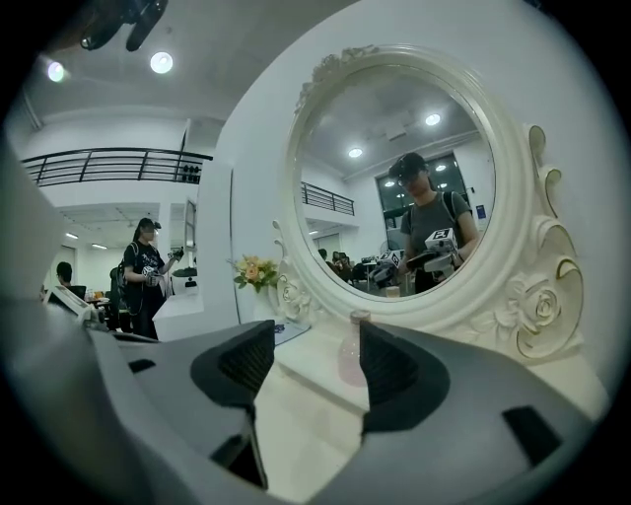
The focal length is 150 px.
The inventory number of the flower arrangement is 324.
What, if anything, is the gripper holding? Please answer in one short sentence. The gripper does not appear to be holding anything.
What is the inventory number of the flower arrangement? Inventory number 324
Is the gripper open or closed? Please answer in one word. Open
Let me know the depth of the spot at pixel (282,346). Answer in a sentence. By my estimate, the spot at pixel (282,346) is 29.4 cm from the camera.
What depth does the camera see the pink bottle seen at (352,348) at? Answer in a sentence. The range from the camera to the pink bottle seen at (352,348) is 18.8 cm.
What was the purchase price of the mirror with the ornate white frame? The price of the mirror cannot be determined from the photo.
